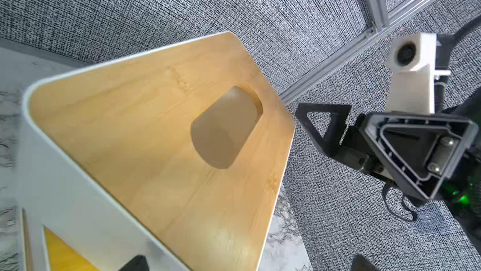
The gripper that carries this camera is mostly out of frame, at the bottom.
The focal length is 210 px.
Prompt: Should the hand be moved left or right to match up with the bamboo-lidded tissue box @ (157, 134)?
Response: Left.

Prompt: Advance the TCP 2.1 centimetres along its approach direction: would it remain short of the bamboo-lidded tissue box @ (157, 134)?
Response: Yes.

